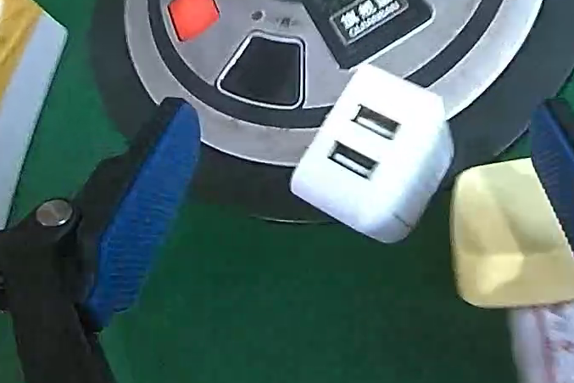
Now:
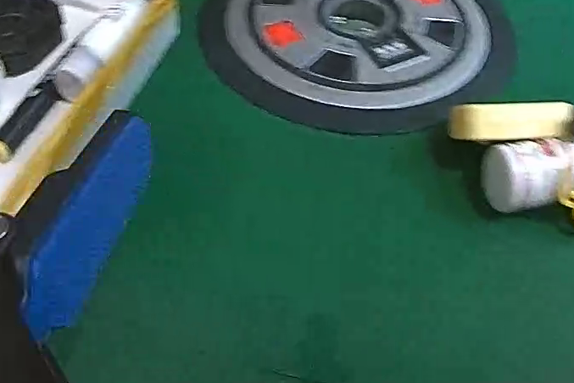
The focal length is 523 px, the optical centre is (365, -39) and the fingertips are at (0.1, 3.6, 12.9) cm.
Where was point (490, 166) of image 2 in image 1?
[516, 348]
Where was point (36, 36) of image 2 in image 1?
out of view
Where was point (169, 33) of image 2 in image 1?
[54, 44]
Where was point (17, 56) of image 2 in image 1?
out of view
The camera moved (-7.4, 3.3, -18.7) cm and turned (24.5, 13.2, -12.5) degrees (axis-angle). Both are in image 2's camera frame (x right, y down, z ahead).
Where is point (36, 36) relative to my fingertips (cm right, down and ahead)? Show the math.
Same point in image 1: out of view, so can't triangulate
Estimated depth ≈ 28.4 cm
Right of the camera ≈ -21.1 cm
Down from the camera ≈ 4.8 cm
Offset = (right, down, depth) - fingertips = (-21.1, 4.8, 28.4) - (0.1, 3.6, 12.9) = (-21.2, 1.2, 15.5) cm
If I closed now, would that point be between the fingertips? no
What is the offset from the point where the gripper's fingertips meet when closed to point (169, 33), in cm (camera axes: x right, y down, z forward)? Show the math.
Same point in image 1: (54, 44)
Lens distortion: too large to triangulate
Estimated depth ≈ 33.0 cm
Right of the camera ≈ -13.0 cm
Down from the camera ≈ 4.8 cm
Offset = (right, down, depth) - fingertips = (-13.0, 4.8, 33.0) - (0.1, 3.6, 12.9) = (-13.1, 1.2, 20.1) cm
If I closed now, would that point be between the fingertips? no
